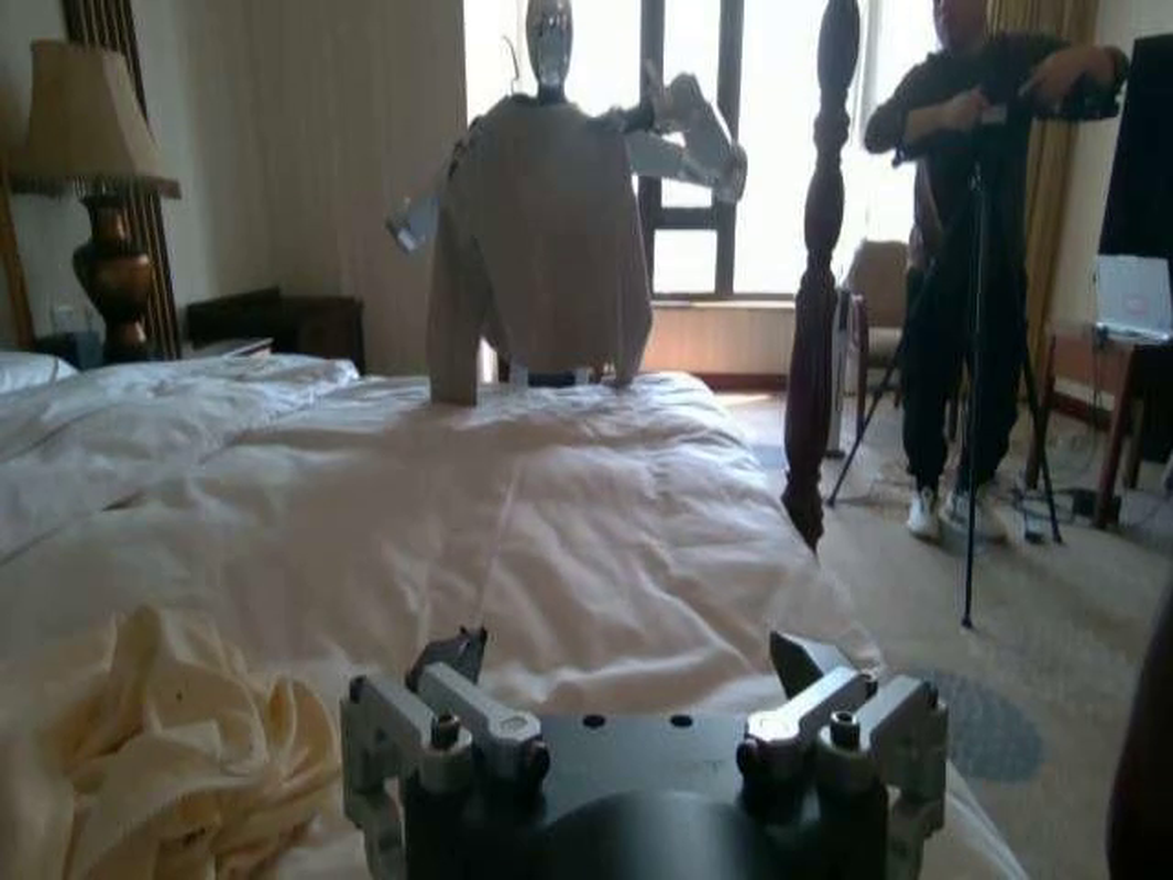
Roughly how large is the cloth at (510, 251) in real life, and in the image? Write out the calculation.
True span ≈ 49.8 cm
Endpoints: (437, 251), (642, 251)
Apparent span = 642 - 437 = 205 px
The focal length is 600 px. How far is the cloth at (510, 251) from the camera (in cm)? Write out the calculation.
Distance from the camera = focal length · true span / apparent span = 600 · 49.8 / 205 = 145.8 cm
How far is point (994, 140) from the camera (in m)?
2.189
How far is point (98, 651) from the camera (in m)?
0.451
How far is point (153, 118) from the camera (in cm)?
245.6
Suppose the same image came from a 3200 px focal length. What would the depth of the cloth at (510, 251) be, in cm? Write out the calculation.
Distance from the camera = focal length · true span / apparent span = 3200 · 49.8 / 205 = 777.4 cm
